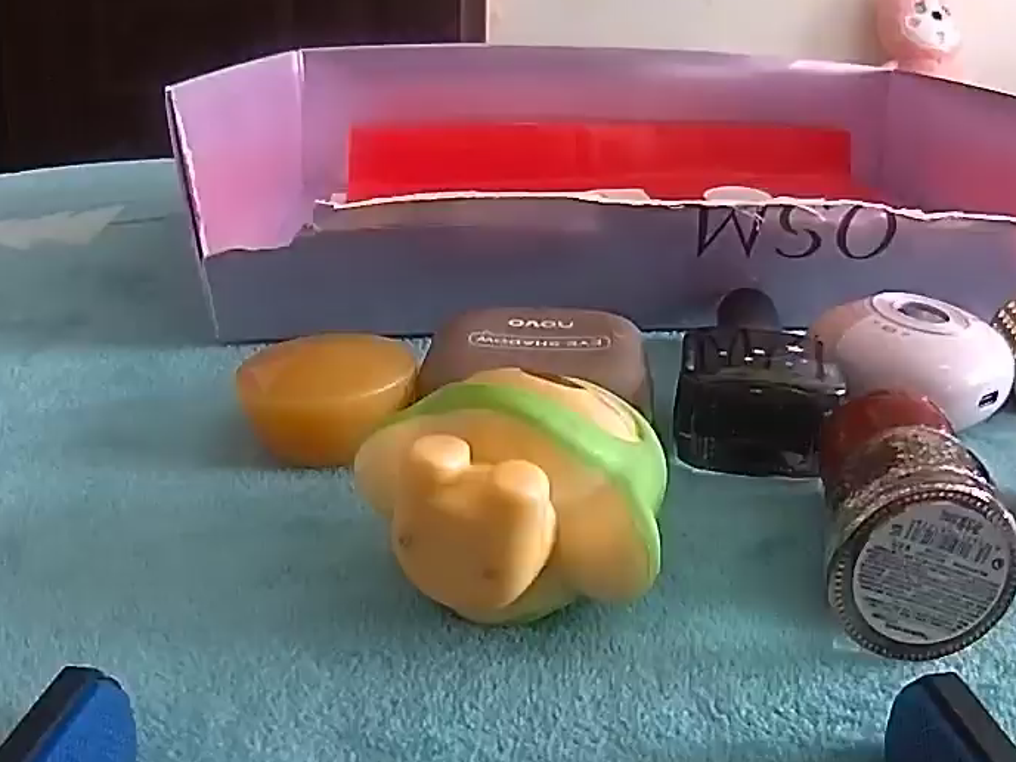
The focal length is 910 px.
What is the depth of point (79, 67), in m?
1.127
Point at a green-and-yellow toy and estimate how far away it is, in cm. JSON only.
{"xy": [517, 488], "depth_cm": 11.6}
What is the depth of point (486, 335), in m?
0.192
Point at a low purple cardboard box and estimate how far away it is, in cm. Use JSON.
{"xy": [1001, 195], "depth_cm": 34.6}
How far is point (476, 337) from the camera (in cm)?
19.2
